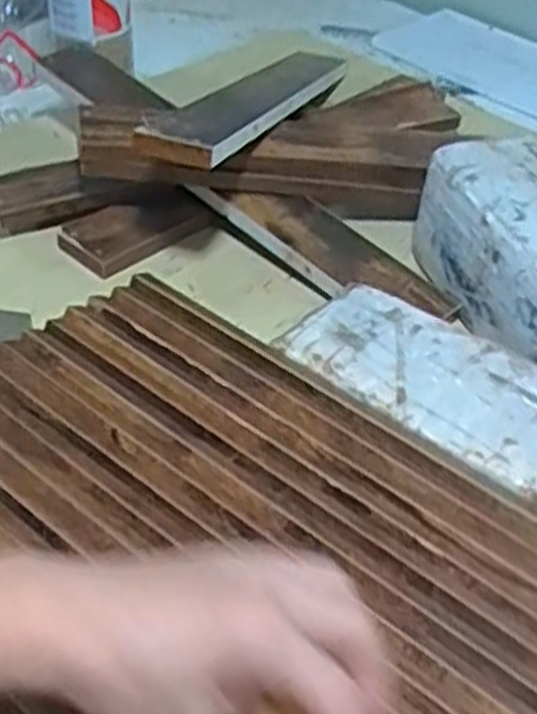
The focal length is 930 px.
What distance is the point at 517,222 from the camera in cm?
65.8

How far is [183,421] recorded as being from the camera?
21.87 inches

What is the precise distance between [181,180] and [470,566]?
16.04 inches

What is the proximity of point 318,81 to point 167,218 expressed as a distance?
0.769 feet

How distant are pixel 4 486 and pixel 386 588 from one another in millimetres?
210

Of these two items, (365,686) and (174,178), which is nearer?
(365,686)

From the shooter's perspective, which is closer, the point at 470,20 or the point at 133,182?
the point at 133,182

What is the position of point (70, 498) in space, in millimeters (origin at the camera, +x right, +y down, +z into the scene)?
(-108, 77, 507)

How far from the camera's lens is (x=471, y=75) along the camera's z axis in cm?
109.3

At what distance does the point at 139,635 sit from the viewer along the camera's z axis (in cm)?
34.0

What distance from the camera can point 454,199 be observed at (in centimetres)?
70.3

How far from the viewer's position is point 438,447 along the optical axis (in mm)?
551

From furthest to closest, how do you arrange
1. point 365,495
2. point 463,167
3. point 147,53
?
point 147,53
point 463,167
point 365,495

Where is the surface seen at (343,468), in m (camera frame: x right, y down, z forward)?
(0.043, 0.063, 0.535)

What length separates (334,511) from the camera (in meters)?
0.510

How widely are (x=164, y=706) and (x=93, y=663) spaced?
0.033m

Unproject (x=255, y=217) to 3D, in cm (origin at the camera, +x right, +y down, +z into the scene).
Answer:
(-1.1, -11.4, 75.8)

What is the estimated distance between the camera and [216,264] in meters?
0.767

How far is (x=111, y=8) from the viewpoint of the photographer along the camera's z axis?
0.944 m

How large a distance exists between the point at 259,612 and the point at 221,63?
841 mm

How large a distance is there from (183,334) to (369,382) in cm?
12.4

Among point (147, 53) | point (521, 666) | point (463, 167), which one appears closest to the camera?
point (521, 666)
